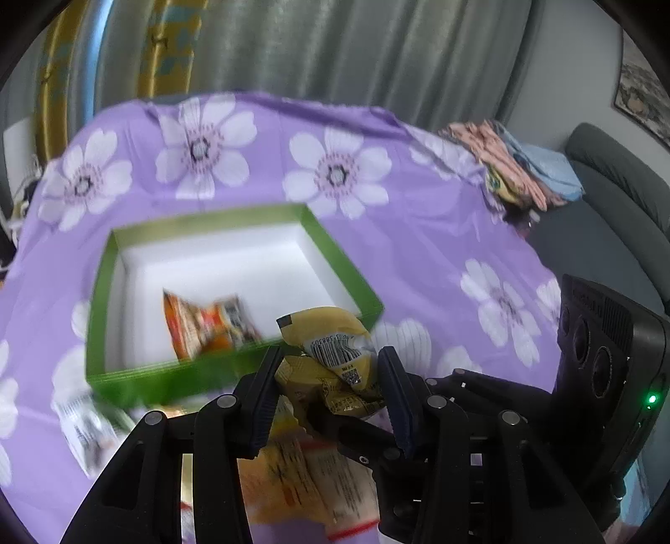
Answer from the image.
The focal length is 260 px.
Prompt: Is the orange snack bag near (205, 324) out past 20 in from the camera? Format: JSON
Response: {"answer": false}

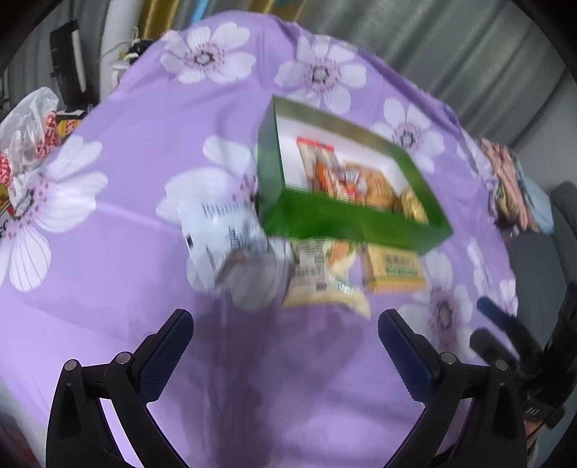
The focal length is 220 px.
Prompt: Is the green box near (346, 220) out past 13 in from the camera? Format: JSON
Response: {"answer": false}

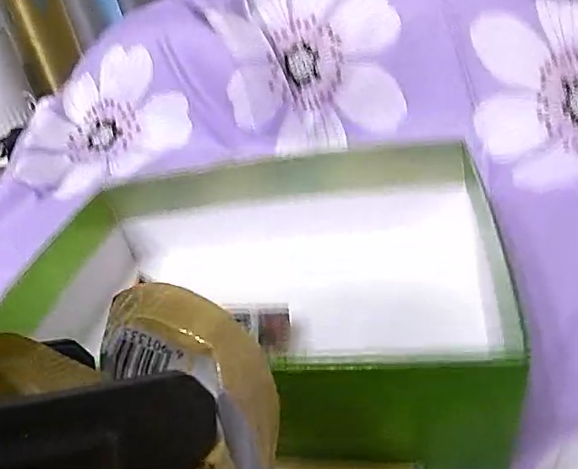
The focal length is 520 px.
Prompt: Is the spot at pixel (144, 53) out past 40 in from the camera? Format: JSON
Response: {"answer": false}

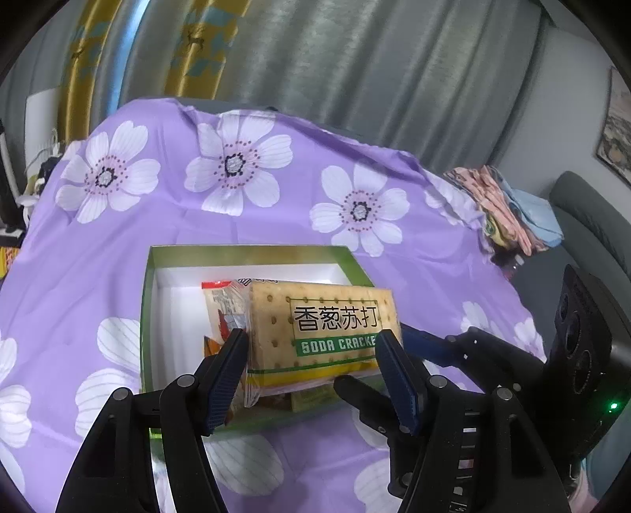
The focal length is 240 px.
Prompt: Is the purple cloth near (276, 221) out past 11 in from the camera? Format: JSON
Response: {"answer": true}

